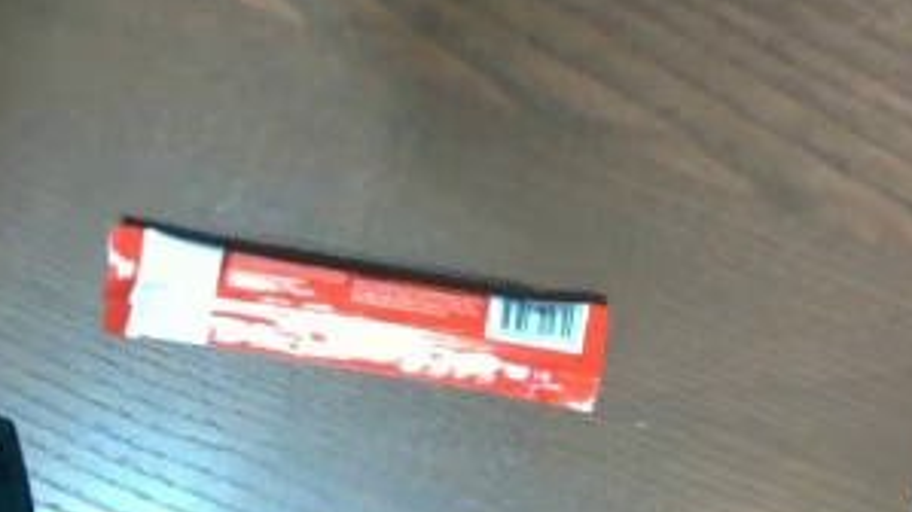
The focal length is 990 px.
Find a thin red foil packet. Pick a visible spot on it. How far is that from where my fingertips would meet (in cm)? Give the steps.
Where the fingertips would meet: at (458, 474), depth ≈ 9.5 cm
Thin red foil packet: at (205, 291), depth ≈ 31.2 cm
Forward = object depth - fingertip depth = 31.2 - 9.5 = 21.7 cm
Right of the fingertips ≈ -8.2 cm
Down from the fingertips ≈ 1.9 cm
Distance = √(forward² + right² + down²) = √(21.7² + (-8.2)² + 1.9²) = 23.3 cm
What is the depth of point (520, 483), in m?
0.316
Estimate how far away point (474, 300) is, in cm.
31.9
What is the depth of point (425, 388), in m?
0.317
